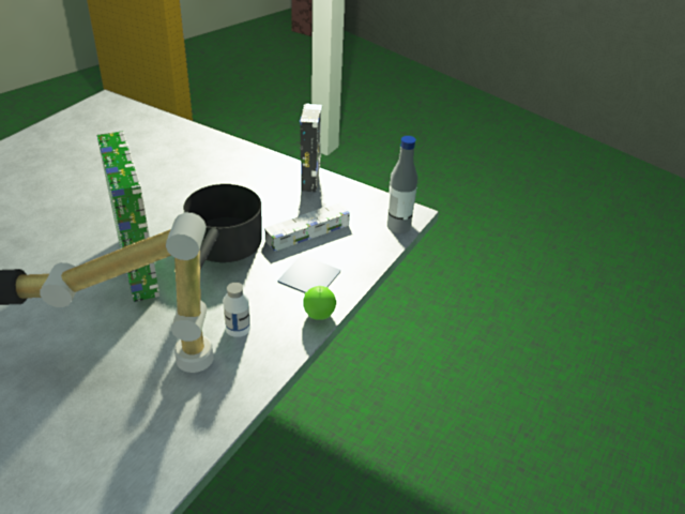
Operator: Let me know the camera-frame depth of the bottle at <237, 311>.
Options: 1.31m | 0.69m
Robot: 1.31m
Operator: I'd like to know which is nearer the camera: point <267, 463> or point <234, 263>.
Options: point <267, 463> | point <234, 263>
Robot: point <234, 263>
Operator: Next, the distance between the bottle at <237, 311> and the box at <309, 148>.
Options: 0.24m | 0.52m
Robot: 0.52m
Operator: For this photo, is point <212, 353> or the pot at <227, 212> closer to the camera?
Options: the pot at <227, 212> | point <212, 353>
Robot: point <212, 353>
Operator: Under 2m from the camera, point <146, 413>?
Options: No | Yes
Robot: Yes
